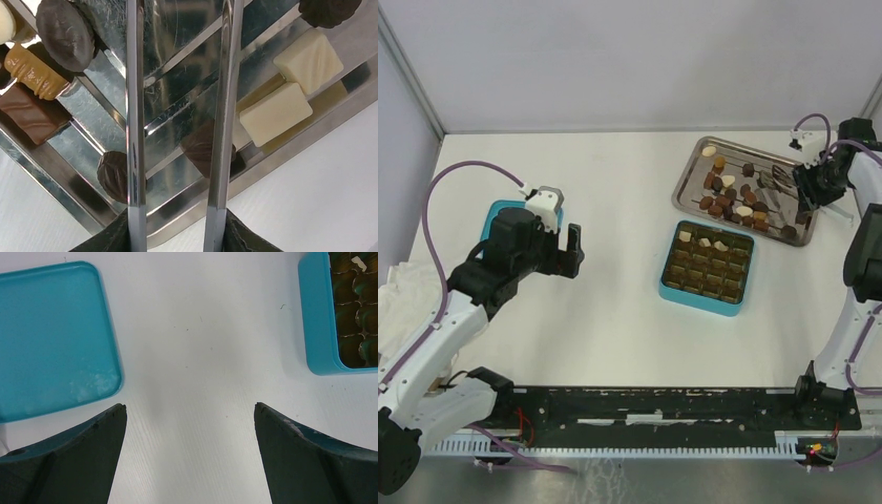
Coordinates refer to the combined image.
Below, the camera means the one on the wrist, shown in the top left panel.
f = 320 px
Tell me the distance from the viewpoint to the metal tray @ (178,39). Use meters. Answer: 0.179 m.
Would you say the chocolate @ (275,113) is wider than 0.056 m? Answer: No.
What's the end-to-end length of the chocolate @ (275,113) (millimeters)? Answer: 36 mm.
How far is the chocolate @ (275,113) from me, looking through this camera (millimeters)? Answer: 179 mm.
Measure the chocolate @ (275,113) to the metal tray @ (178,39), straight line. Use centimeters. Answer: 6.7 cm.
